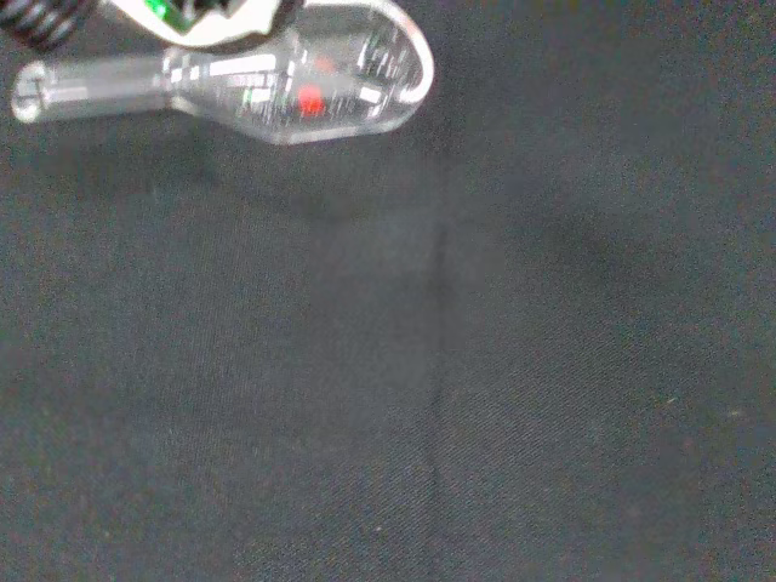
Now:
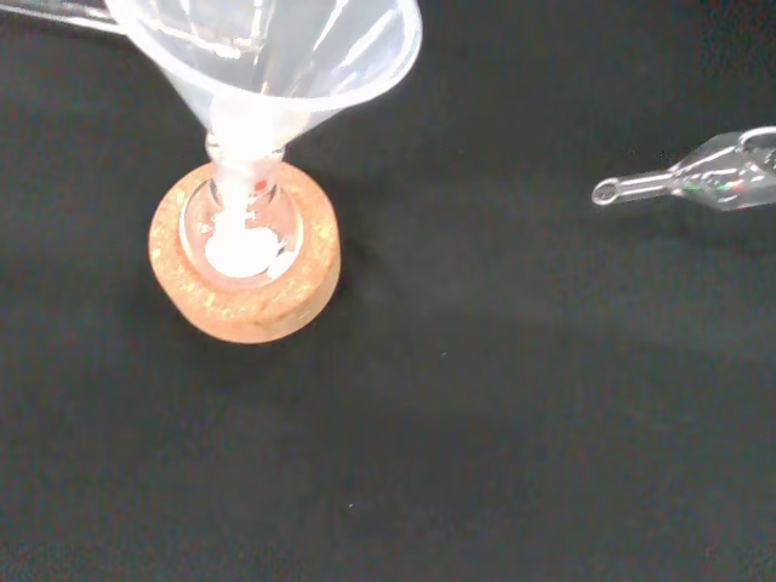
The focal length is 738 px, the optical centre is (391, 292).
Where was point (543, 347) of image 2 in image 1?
out of view
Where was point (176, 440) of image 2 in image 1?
out of view
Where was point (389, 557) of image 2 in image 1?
out of view
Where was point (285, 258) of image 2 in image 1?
out of view
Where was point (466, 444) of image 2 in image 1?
out of view
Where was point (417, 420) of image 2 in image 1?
out of view
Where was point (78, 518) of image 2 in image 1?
out of view
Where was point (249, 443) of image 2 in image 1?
out of view
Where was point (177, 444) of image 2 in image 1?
out of view
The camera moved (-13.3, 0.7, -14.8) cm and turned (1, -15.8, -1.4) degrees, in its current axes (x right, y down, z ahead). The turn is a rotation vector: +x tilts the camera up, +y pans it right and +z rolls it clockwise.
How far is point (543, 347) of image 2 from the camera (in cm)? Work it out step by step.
In image 1: out of view, so can't triangulate
Estimated depth ≈ 32.8 cm
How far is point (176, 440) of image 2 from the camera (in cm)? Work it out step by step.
In image 1: out of view, so can't triangulate
Estimated depth ≈ 30.9 cm
